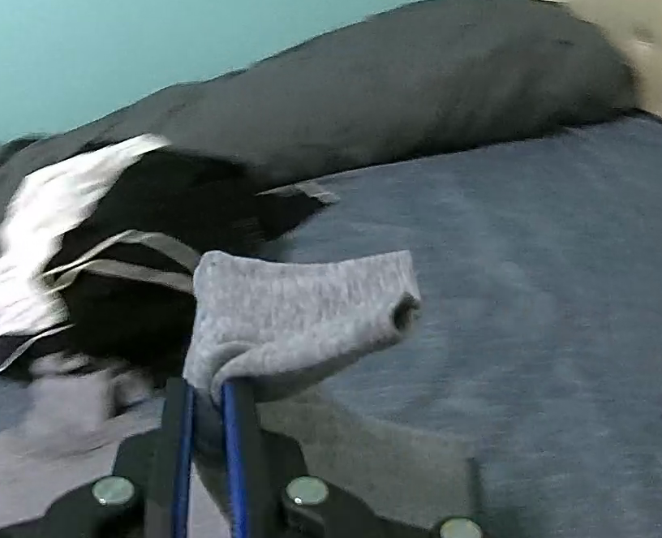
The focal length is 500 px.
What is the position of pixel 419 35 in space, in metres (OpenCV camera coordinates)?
(0.176, -0.405, 0.807)

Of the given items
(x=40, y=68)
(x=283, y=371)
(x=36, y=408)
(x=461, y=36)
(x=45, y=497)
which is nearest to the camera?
(x=283, y=371)

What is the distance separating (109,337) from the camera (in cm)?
47.6

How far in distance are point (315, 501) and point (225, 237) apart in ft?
1.729

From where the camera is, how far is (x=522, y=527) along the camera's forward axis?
0.339 metres

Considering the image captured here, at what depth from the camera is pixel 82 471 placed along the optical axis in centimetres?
42.0

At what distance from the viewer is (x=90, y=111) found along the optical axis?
103.7cm

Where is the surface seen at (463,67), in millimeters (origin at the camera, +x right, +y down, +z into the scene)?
(232, -320, 751)

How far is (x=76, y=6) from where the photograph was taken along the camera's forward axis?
35.32 inches

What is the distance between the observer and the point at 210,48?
1.015 m

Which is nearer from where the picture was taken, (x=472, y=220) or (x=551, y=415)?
(x=551, y=415)

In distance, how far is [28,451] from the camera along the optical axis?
439mm

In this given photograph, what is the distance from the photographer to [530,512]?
13.68 inches

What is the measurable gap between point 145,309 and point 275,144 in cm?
39.7

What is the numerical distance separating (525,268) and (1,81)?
1.172 metres

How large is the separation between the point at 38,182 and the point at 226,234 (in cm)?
31.5

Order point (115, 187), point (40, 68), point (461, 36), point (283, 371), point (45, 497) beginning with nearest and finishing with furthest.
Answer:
1. point (283, 371)
2. point (45, 497)
3. point (115, 187)
4. point (461, 36)
5. point (40, 68)

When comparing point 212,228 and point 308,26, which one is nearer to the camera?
point 212,228

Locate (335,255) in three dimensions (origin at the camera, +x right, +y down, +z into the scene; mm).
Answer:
(6, -18, 674)

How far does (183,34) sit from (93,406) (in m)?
0.853

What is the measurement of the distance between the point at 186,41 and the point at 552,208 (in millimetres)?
829

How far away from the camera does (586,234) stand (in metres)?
0.589

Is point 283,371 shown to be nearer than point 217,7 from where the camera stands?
Yes
